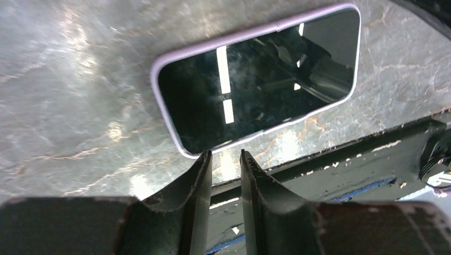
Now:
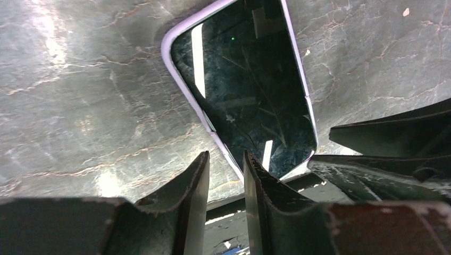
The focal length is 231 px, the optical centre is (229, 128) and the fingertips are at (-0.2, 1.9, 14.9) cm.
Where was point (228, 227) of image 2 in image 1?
[234, 212]
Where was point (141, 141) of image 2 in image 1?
[131, 123]
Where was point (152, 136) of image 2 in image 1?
[141, 118]
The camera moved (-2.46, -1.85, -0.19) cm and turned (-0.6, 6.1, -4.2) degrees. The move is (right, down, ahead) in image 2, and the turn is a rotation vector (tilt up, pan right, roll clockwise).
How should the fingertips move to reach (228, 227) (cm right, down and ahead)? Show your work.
Same point in image 1: (234, 212)
Lens distortion: small
Without the rotation = (234, 212) rotated by (0.6, -6.1, 4.2) degrees = (203, 209)
Parallax in x = 203 - 228 = -25 px
Pixels from centre = 203 - 229 = -26 px
Depth = (focal length · move right - pixels from centre · move ahead) / parallax = (231 · (-2.46) - (-26) · (-0.19)) / (-25) = (-568.26 - 4.94) / (-25) = -573.2 / (-25) = 22.9 cm
Right of the camera = (x - centre x) · depth / focal length = (228 - 229) · 22.9 / 231 = -0.1 cm
Down from the camera = (y - centre y) · depth / focal length = (227 - 128) · 22.9 / 231 = 9.8 cm
From the fingertips = (right, down, depth) - fingertips = (-0.1, 9.8, 22.9) - (-0.2, 1.9, 14.9) = (0.1, 7.9, 8.0) cm
Between the fingers? no
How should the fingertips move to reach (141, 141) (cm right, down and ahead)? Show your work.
Same point in image 1: (131, 123)
Lens distortion: small
Without the rotation = (131, 123) rotated by (0.6, -6.1, 4.2) degrees = (101, 112)
Parallax in x = 101 - 141 = -40 px
Pixels from centre = 101 - 229 = -128 px
Depth = (focal length · move right - pixels from centre · move ahead) / parallax = (231 · (-2.46) - (-128) · (-0.19)) / (-40) = (-568.26 - 24.32) / (-40) = -592.58 / (-40) = 14.8 cm
Right of the camera = (x - centre x) · depth / focal length = (141 - 229) · 14.8 / 231 = -5.6 cm
Down from the camera = (y - centre y) · depth / focal length = (141 - 128) · 14.8 / 231 = 0.8 cm
From the fingertips = (right, down, depth) - fingertips = (-5.6, 0.8, 14.8) - (-0.2, 1.9, 14.9) = (-5.4, -1.1, -0.1) cm
Between the fingers? no
